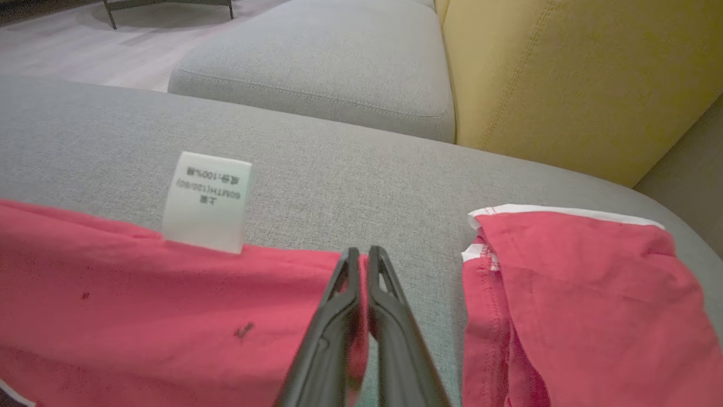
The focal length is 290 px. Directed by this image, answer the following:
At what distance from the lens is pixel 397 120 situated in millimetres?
527

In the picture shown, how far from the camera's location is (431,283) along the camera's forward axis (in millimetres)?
202

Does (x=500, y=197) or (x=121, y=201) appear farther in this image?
(x=500, y=197)

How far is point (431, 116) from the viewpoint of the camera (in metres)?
0.532

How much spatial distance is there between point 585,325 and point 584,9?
386mm

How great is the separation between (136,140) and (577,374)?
38.1 cm

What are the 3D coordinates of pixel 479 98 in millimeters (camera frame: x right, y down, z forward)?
(198, -176, 493)

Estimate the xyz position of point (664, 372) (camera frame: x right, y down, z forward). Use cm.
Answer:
(16.9, 9.4, 15.4)

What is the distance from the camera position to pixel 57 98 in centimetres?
33.1

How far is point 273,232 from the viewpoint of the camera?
21.5cm

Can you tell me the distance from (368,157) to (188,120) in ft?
0.671

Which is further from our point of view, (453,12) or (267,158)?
(453,12)

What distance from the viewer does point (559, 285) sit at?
0.544 ft

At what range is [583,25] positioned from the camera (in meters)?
0.354

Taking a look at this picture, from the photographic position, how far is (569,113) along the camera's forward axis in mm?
422

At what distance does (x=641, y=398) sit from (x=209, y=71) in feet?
2.202

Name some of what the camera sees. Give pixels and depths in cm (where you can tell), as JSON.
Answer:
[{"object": "yellow backrest", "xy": [582, 70], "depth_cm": 38.4}, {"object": "white care label", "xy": [208, 201]}]

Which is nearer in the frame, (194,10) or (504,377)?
(504,377)
